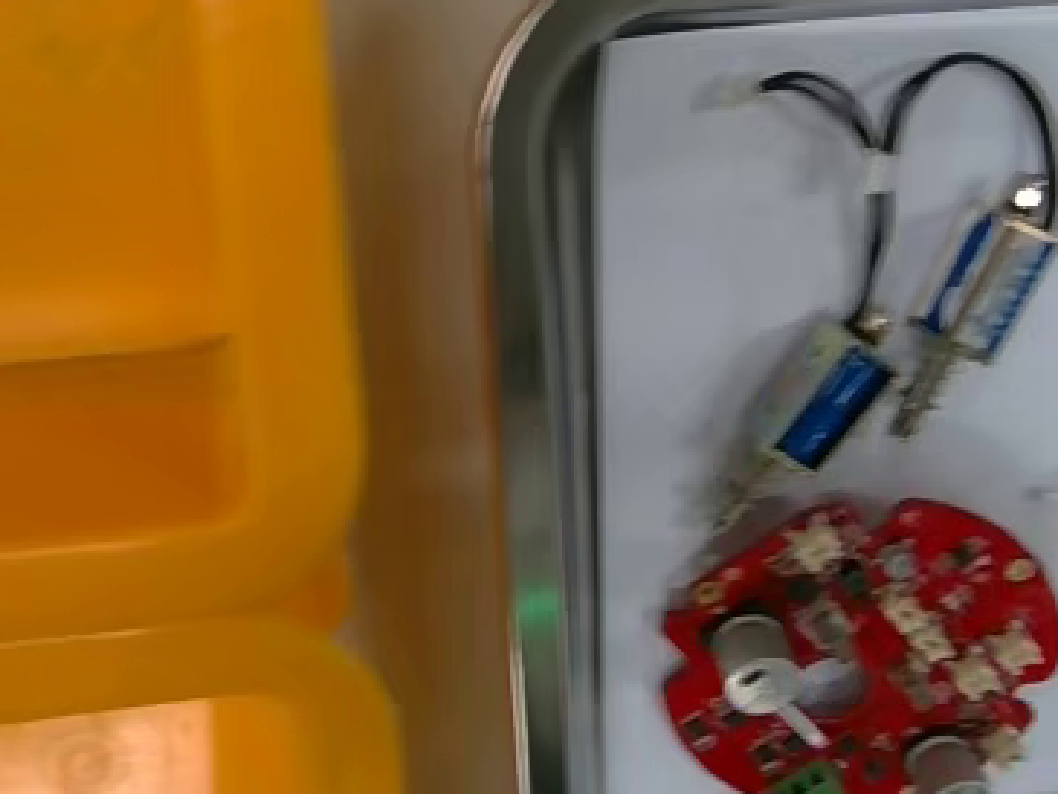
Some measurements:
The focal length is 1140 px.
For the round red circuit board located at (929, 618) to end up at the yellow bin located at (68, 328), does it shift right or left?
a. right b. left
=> b
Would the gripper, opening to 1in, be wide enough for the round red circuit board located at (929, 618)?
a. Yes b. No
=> b
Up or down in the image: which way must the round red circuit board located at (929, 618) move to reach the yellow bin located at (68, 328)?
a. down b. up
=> b
